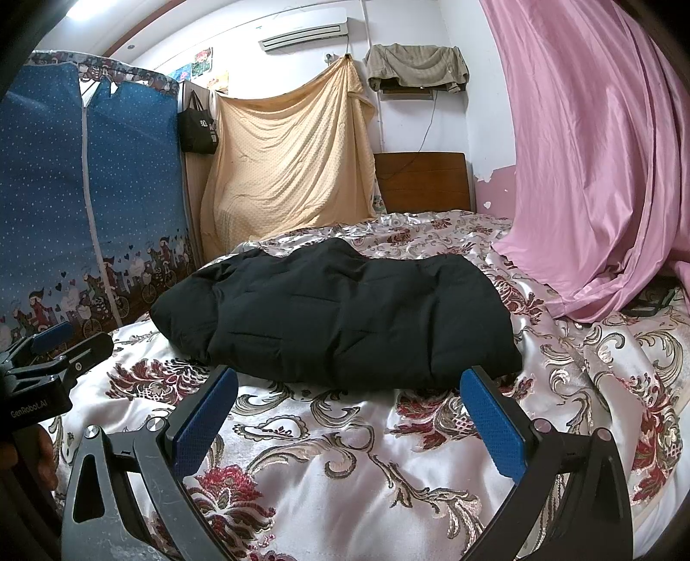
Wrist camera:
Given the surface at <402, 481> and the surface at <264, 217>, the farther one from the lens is the surface at <264, 217>.
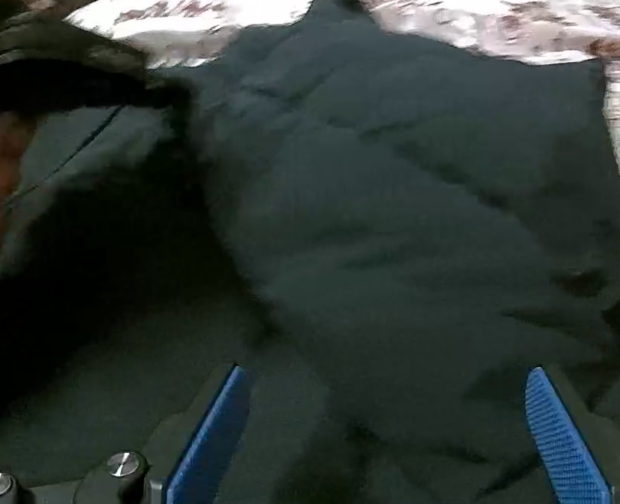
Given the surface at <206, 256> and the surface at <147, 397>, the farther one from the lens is the surface at <206, 256>.
